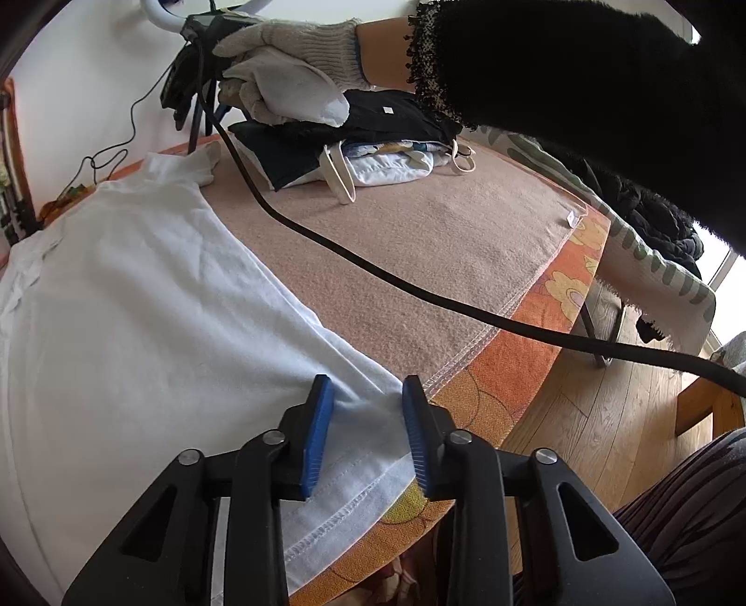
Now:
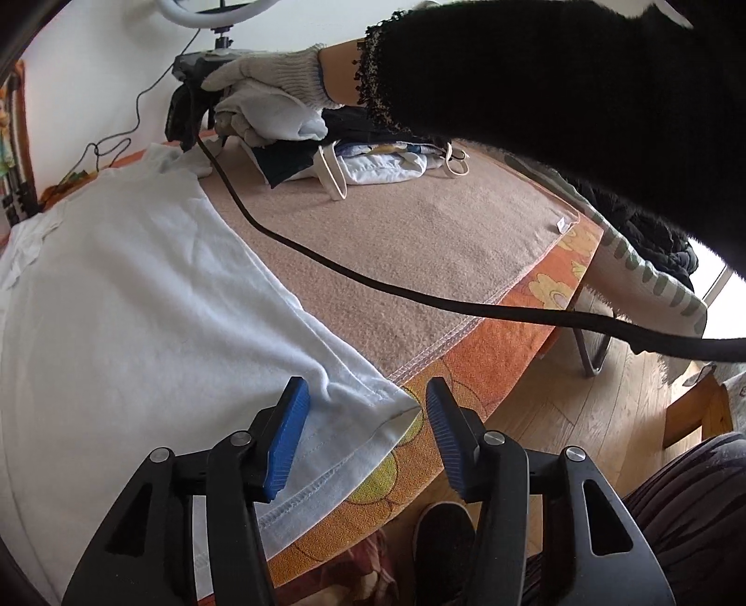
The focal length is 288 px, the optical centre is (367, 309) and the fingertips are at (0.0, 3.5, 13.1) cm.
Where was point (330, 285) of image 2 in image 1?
[347, 297]
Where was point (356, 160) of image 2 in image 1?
[363, 161]
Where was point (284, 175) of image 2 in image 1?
[289, 178]
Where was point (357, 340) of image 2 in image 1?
[381, 355]
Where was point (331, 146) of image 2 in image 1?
[338, 145]
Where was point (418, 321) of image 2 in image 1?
[441, 330]
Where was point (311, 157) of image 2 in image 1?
[317, 158]
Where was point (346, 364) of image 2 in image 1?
[372, 380]
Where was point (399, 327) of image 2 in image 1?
[422, 339]
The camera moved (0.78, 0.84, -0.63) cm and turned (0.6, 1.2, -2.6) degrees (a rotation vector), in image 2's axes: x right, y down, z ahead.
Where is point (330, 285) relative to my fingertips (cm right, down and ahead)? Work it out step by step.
Match in image 1: (347, 297)
Lens distortion: small
Corrected for the turn = (347, 297) rotated by (-0.6, -1.2, 2.6) degrees = (341, 299)
Disparity in y = 299 − 285 = 14 px
Pixels from centre = 299 − 309 = -10 px
Depth = (focal length × move down − pixels from centre × move ahead) / disparity = (288 × 0.84 − (-10) × (-0.63)) / 14 = (241.92 − 6.3) / 14 = 235.62 / 14 = 16.8 cm
Right of the camera = (x − centre x) × depth / focal length = (330 − 367) × 16.8 / 288 = -2.2 cm
Down from the camera = (y − centre y) × depth / focal length = (285 − 309) × 16.8 / 288 = -1.4 cm
From the fingertips = (right, down, depth) − fingertips = (-2.2, -1.4, 16.8) − (0.0, 3.5, 13.1) = (-2.2, -4.9, 3.7) cm
Between the fingers? no
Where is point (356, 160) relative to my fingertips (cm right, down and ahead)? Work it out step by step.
Match in image 1: (363, 161)
Lens distortion: too large to triangulate
Estimated depth ≈ 27.1 cm
Right of the camera ≈ -1.1 cm
Down from the camera ≈ -15.5 cm
From the fingertips = (right, down, depth) − fingertips = (-1.1, -15.5, 27.1) − (0.0, 3.5, 13.1) = (-1.1, -19.0, 14.0) cm
Between the fingers? no
